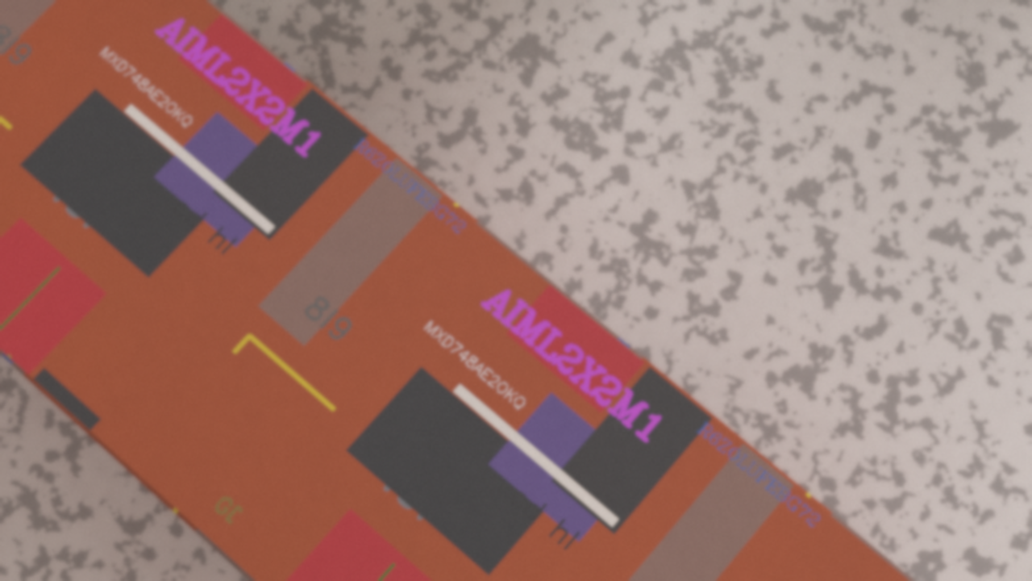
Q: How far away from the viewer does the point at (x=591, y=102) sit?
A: 37.0 centimeters.
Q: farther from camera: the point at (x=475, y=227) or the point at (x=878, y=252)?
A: The point at (x=878, y=252).
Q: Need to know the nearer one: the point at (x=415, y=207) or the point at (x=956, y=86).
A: The point at (x=415, y=207).
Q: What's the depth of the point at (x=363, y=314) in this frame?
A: 29.0 centimeters.
